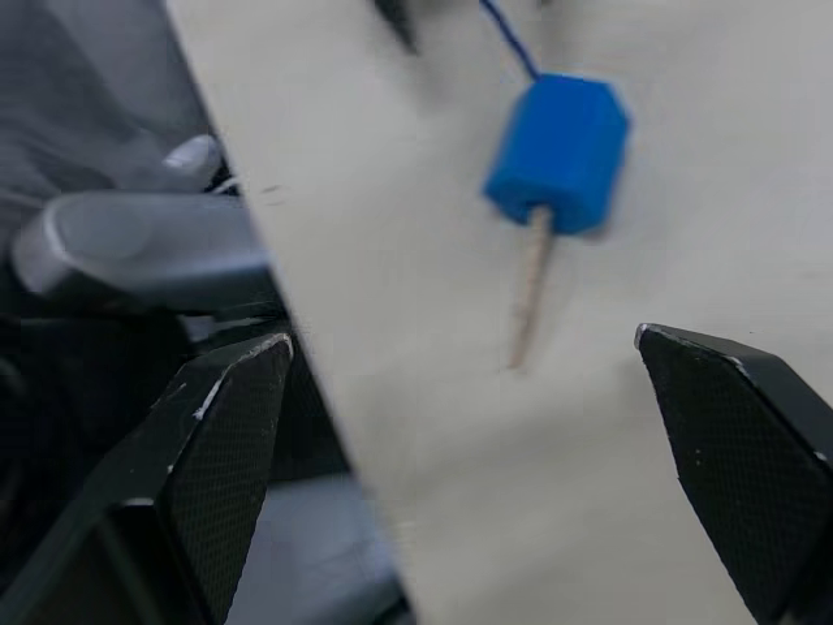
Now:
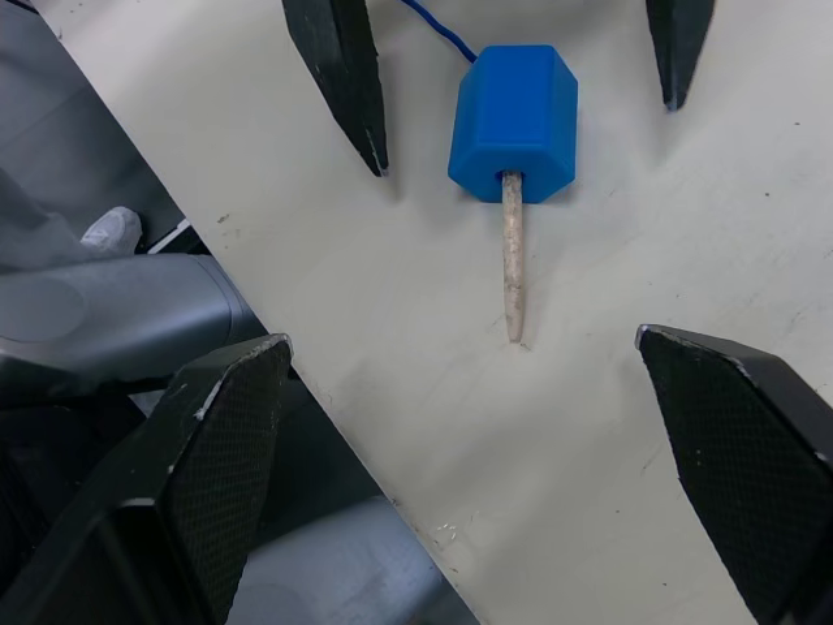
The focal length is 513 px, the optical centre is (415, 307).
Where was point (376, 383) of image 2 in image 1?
[376, 378]
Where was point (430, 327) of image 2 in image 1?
[436, 336]
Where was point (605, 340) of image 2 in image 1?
[602, 387]
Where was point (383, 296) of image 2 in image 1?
[399, 296]
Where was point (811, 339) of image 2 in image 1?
hidden
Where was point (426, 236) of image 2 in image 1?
[452, 246]
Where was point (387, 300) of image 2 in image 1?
[402, 301]
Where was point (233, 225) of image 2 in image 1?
[279, 198]
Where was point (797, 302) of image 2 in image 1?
hidden
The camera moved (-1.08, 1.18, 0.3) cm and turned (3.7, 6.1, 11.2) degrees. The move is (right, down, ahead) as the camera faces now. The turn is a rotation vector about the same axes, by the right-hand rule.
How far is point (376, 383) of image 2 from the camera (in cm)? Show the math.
In image 1: (376, 378)
Lens distortion: small
Corrected for the turn = (376, 378) rotated by (-3.7, -6.1, -11.2) degrees = (338, 425)
Shift in y = 425 - 383 = 42 px
Pixels from centre = 425 - 307 = 118 px
Depth = (focal length * move down - pixels from centre * move ahead) / shift = (513 * 1.18 - 118 * 0.3) / 42 = (605.34 - 35.4) / 42 = 569.94 / 42 = 13.6 cm
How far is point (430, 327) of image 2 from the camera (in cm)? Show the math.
In image 1: (436, 336)
Lens distortion: small
Corrected for the turn = (436, 336) rotated by (-3.7, -6.1, -11.2) degrees = (390, 370)
Shift in y = 370 - 327 = 43 px
Pixels from centre = 370 - 307 = 63 px
Depth = (focal length * move down - pixels from centre * move ahead) / shift = (513 * 1.18 - 63 * 0.3) / 43 = (605.34 - 18.9) / 43 = 586.44 / 43 = 13.6 cm
